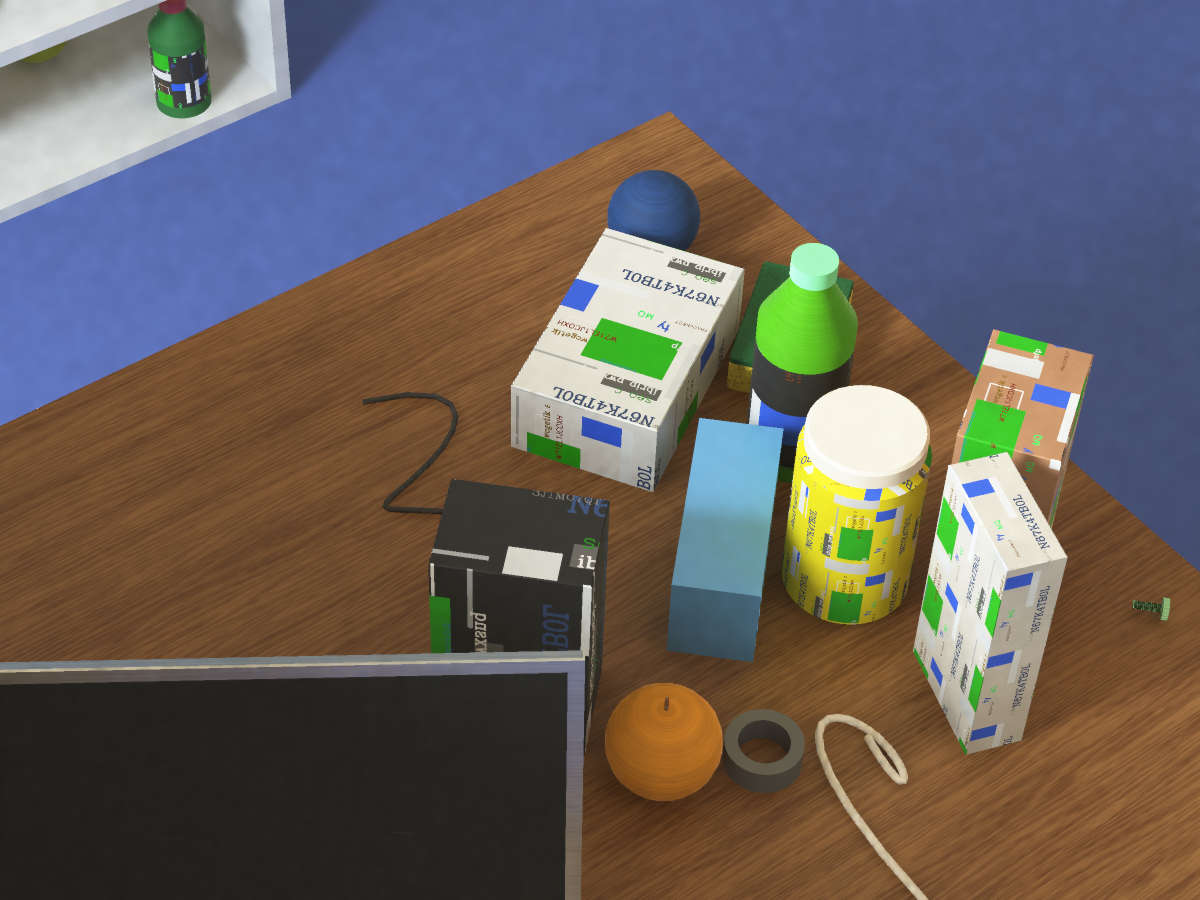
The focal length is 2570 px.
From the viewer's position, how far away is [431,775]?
1377 millimetres

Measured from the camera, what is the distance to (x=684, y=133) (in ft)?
6.413

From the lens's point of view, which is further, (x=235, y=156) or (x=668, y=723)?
(x=235, y=156)

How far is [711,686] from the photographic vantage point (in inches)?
63.01

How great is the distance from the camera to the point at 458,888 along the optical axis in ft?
4.681

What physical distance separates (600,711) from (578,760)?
8.19 inches

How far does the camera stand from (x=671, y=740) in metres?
1.498

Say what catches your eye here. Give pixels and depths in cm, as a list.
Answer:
- jar (856, 504): 154.5 cm
- bottle (801, 347): 162.6 cm

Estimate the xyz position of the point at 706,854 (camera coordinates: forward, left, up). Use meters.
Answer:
(1.517, -0.063, -0.239)

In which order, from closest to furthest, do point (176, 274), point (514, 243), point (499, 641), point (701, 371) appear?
point (499, 641) < point (701, 371) < point (514, 243) < point (176, 274)

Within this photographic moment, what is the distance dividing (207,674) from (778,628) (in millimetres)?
438

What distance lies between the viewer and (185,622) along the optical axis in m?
1.623

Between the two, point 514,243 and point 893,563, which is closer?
point 893,563

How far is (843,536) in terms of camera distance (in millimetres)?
1569

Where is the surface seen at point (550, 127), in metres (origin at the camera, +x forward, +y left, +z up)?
(2.885, 0.056, 0.362)

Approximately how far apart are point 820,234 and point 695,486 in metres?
1.195

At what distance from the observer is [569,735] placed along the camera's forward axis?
4.485ft

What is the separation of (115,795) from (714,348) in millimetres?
567
